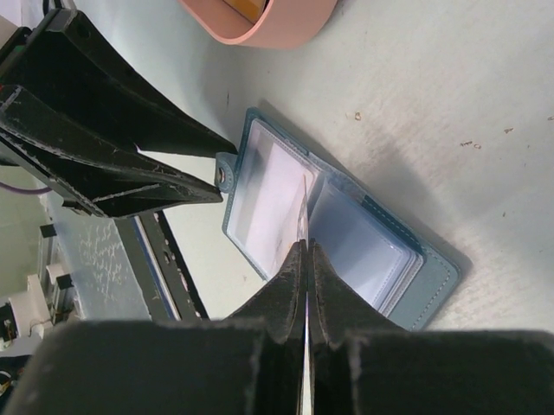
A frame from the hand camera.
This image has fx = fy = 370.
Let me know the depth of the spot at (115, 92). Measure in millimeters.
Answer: 235 millimetres.
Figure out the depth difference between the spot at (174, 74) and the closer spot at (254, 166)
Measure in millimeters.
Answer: 81 millimetres.
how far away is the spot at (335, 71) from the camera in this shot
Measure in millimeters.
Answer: 188 millimetres.
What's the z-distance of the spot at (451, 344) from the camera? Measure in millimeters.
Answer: 31 millimetres.
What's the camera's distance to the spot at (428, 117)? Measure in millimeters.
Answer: 154 millimetres.
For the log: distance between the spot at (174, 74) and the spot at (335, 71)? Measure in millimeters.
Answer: 181 millimetres.
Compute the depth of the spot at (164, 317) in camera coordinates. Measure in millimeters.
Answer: 429 millimetres.
